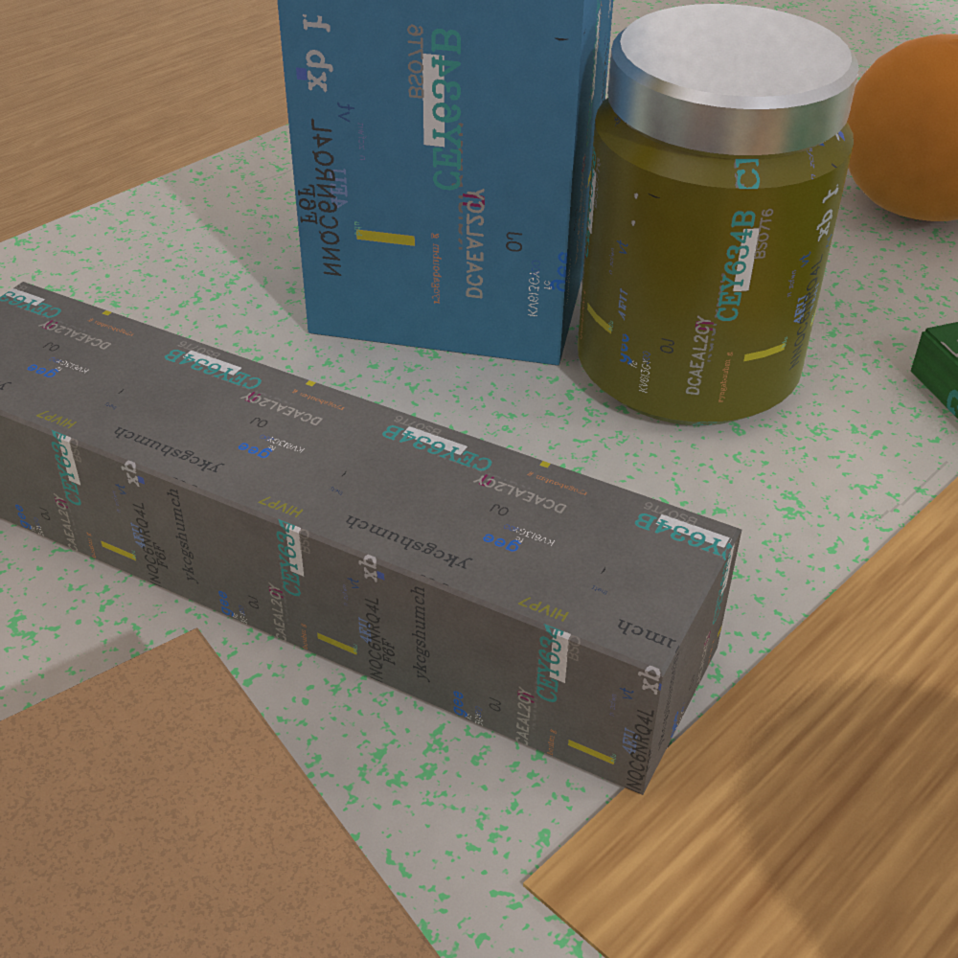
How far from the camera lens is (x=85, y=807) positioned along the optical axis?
0.677 feet

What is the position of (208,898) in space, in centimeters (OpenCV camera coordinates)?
(-4.2, 6.5, 19.4)

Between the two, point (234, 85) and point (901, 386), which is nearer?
point (901, 386)

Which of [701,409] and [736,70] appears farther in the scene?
[701,409]

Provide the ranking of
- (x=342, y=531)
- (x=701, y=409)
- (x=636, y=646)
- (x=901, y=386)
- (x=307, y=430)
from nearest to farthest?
(x=636, y=646) < (x=342, y=531) < (x=307, y=430) < (x=701, y=409) < (x=901, y=386)

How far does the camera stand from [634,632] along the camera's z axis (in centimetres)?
23.3

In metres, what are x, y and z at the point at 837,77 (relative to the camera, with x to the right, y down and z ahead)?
(0.081, -0.091, 0.286)

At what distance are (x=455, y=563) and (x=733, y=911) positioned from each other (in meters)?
0.082

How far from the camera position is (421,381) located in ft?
1.162

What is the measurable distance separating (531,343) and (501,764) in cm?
13.8

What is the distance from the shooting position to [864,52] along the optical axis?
53.0 cm

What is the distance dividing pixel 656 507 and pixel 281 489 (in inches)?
3.05

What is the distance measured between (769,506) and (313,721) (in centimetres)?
12.8

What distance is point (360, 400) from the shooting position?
28.4 cm

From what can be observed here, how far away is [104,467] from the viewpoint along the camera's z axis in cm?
27.2

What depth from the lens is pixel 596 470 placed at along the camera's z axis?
327 millimetres

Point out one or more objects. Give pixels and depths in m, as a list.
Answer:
- box (364, 533): 0.252 m

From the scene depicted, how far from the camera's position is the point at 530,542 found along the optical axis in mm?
250
